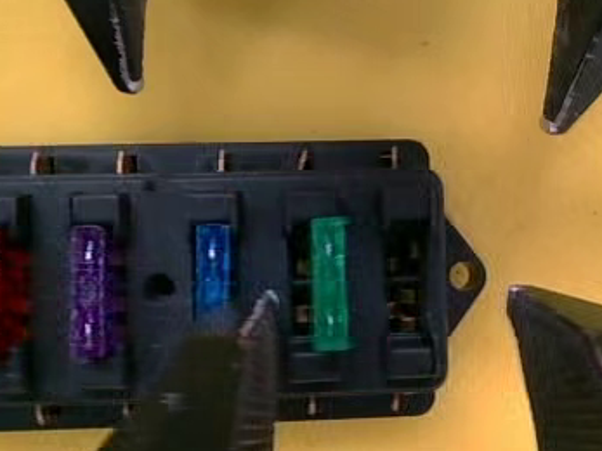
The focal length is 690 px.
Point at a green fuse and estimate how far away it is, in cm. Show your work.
Location: (328, 231)
Edges: (328, 217), (332, 351)
Size in the image = sqrt((332 - 328)^2 + (351 - 217)^2) = 134 px
Actual size: about 2.2 cm
Depth = focal length * actual size / size in the image = 690 * 2.2 / 134 = 11.3 cm
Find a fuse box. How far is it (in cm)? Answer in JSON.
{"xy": [28, 283], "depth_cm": 11.3}
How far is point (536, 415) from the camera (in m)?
0.094
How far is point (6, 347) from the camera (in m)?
0.108
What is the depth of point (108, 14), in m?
0.096
